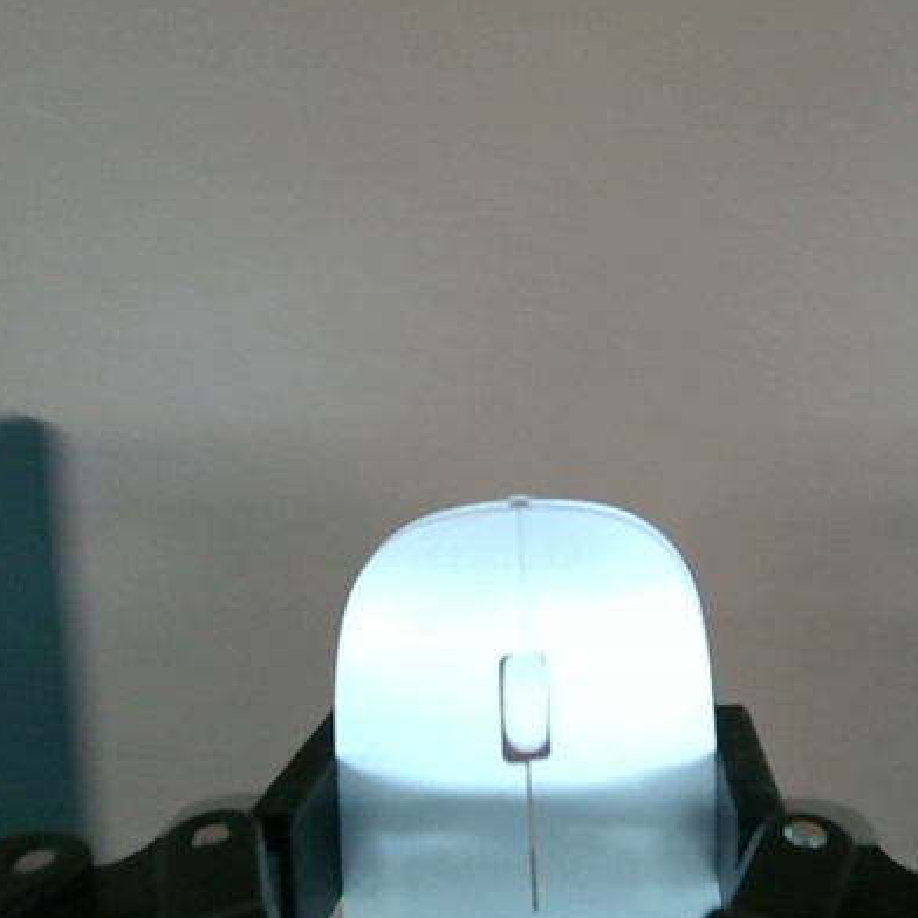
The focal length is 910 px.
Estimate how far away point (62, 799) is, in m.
0.309
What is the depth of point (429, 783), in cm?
12.8
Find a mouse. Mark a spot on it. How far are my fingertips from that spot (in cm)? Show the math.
Where the fingertips would meet: at (538, 777), depth ≈ 16.4 cm
Mouse: at (528, 738), depth ≈ 12.9 cm
Ahead = object depth − fingertip depth = 12.9 − 16.4 = -3.5 cm
Right of the fingertips ≈ 0.1 cm
Down from the fingertips ≈ -1.9 cm
Distance = √(ahead² + right² + down²) = √((-3.5)² + 0.1² + (-1.9)²) = 4.0 cm
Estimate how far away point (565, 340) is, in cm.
29.5
